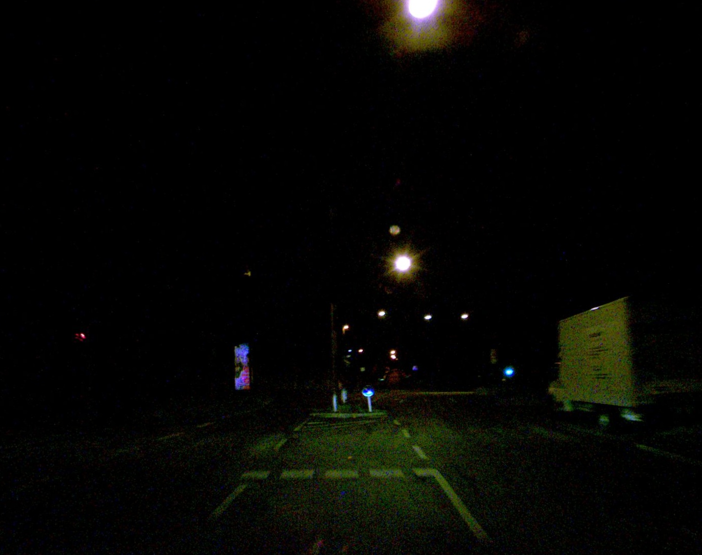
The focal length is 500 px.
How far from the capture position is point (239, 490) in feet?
20.9

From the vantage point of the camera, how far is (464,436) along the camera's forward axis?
11295 millimetres

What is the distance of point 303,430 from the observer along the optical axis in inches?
533

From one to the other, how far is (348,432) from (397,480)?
6162 mm

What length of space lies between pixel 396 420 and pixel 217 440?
6.01 meters

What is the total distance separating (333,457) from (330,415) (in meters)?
9.41

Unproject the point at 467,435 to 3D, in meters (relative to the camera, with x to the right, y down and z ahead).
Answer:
(2.81, 3.69, 11.46)

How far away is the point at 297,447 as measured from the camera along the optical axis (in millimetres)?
10165

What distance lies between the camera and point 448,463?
787cm

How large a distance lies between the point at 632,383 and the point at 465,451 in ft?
12.7

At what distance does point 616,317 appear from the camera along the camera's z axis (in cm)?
1070

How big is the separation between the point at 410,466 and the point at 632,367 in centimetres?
544

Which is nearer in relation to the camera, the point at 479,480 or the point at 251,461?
the point at 479,480

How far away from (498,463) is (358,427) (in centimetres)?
675

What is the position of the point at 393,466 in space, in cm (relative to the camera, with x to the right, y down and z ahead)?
(70, 307, 791)

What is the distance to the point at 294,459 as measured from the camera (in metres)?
8.66

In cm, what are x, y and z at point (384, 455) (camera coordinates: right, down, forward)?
(62, 322, 884)

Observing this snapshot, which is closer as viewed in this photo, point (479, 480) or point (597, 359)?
point (479, 480)

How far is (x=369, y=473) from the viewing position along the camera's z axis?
7.18 metres

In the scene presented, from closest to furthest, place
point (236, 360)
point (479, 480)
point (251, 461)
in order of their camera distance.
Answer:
point (479, 480)
point (251, 461)
point (236, 360)

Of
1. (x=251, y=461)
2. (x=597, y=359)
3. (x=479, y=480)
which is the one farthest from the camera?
(x=597, y=359)

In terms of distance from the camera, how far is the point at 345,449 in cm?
989
